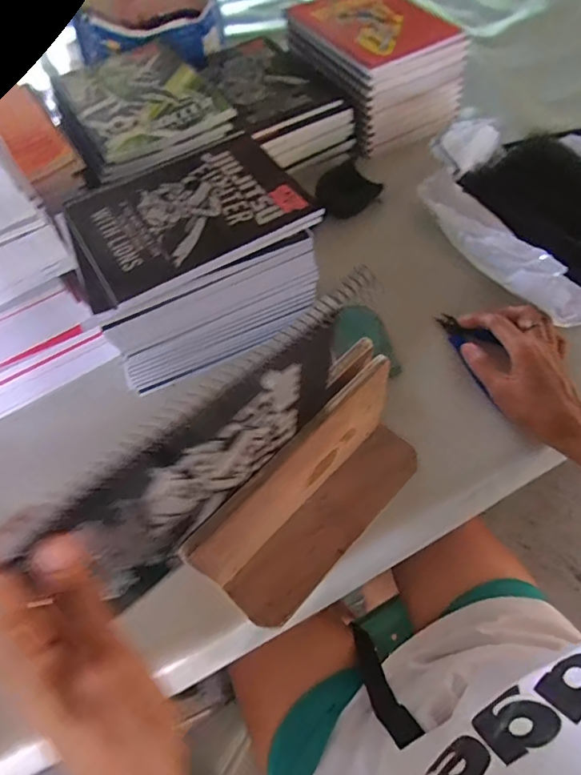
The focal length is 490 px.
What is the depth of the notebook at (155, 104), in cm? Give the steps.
Edges: (69, 139), (213, 87)
Actual size ~ 18.3 cm
Size in the image = sqrt((213 - 69)**2 + (139 - 87)**2) = 153 px
Distance from the camera = focal length * actual size / size in the image = 490 * 18.3 / 153 = 58.6 cm
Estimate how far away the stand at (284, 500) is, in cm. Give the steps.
Edges: (389, 362), (207, 577)
Actual size ~ 21.1 cm
Size in the image = sqrt((389 - 207)**2 + (577 - 362)**2) = 282 px
Distance from the camera = focal length * actual size / size in the image = 490 * 21.1 / 282 = 36.7 cm
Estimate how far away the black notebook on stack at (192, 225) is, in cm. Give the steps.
Edges: (77, 267), (292, 177)
Actual size ~ 21.3 cm
Size in the image = sqrt((292 - 77)**2 + (267 - 177)**2) = 233 px
Distance from the camera = focal length * actual size / size in the image = 490 * 21.3 / 233 = 44.8 cm
